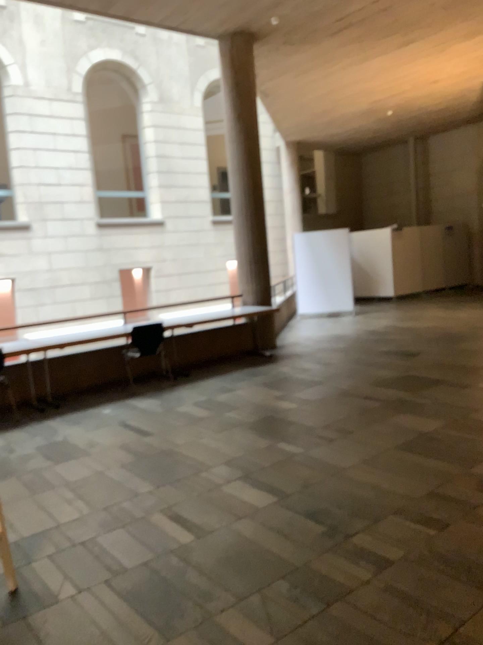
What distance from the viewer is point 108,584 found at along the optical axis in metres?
2.59

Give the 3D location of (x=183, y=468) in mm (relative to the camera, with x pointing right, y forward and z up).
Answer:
(-430, 3975, -1081)

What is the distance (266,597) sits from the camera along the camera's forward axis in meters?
2.38

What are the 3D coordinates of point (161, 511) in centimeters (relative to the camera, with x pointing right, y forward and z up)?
(-50, 332, -116)

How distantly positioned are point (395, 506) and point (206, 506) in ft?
3.68

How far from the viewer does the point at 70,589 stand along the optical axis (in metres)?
2.58

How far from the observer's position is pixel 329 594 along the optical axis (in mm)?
2363

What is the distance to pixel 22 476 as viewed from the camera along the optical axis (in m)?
4.07

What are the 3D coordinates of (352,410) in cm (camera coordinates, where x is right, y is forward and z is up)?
(100, 495, -82)

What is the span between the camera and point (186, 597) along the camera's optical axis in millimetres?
2434

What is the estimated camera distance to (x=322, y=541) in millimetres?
2807

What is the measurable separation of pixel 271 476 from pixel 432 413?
5.77 feet

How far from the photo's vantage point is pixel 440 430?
4.27 meters

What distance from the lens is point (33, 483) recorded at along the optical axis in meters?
3.92

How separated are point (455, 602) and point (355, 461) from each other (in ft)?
5.22
